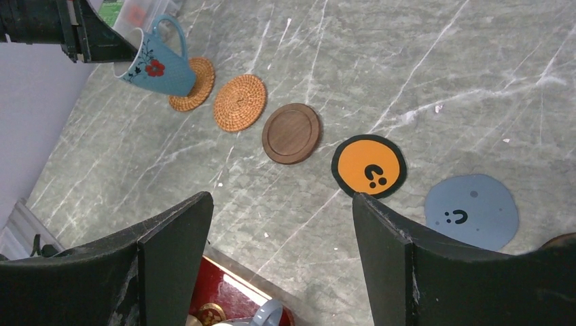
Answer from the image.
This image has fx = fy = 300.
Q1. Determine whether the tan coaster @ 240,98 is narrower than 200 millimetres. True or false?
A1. True.

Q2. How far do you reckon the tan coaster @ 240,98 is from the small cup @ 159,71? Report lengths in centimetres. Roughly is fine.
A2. Approximately 13 centimetres.

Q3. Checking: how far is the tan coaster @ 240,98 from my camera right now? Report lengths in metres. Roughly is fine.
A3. About 0.47 metres.

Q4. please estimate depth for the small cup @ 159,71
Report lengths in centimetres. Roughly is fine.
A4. I'd say 44 centimetres.

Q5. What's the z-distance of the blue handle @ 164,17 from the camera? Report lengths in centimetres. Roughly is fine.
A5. I'd estimate 45 centimetres.

